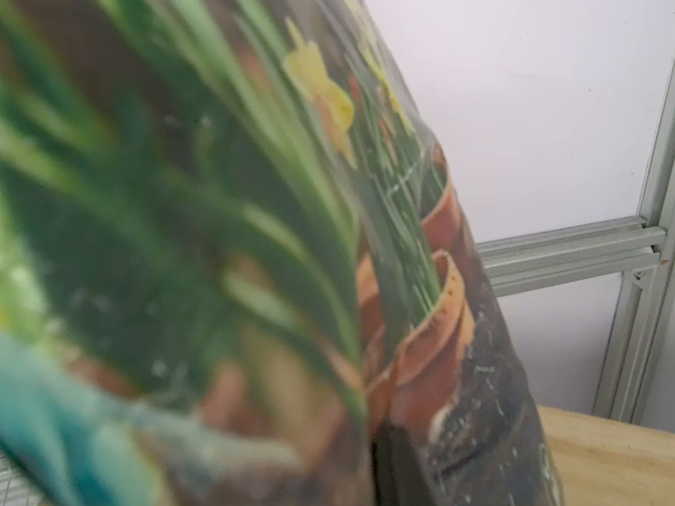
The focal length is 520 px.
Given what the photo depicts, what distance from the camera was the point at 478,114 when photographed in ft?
1.22

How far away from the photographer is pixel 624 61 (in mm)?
392

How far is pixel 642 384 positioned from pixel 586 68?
12.31 inches

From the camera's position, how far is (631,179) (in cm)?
45.1

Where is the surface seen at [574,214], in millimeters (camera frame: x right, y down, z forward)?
(197, -33, 448)

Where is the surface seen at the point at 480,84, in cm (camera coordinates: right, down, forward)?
(10.0, -11.2, 36.0)

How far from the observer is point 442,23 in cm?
32.8

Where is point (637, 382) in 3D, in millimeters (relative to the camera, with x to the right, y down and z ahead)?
(290, 111, 549)

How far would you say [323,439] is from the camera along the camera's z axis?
0.07 metres

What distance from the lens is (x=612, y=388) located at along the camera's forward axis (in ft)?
1.85

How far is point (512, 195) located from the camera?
1.366 feet

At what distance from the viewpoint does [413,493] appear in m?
0.07

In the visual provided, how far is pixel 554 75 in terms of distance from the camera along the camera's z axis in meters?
0.38
